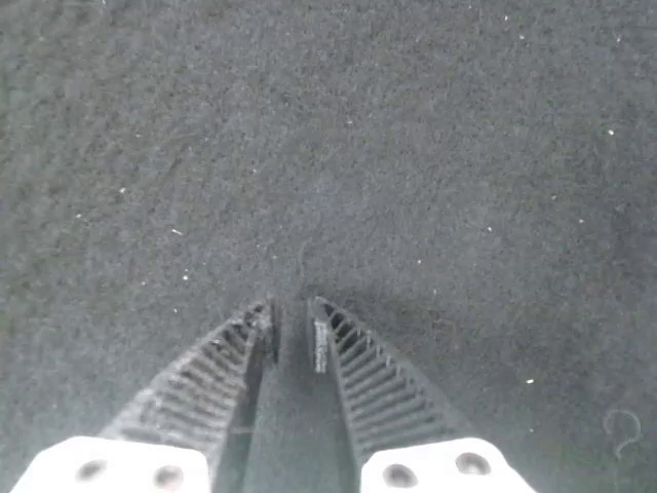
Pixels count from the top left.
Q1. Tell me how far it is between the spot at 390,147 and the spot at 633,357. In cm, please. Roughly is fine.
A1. 10 centimeters

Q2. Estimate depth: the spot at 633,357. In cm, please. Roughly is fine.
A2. 15 centimeters

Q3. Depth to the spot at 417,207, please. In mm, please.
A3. 148 millimeters

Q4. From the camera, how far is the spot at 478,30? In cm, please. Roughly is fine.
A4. 15 centimeters

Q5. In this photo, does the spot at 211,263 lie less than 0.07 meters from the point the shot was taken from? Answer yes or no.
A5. no

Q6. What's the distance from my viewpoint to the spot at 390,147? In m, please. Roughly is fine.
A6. 0.15 meters

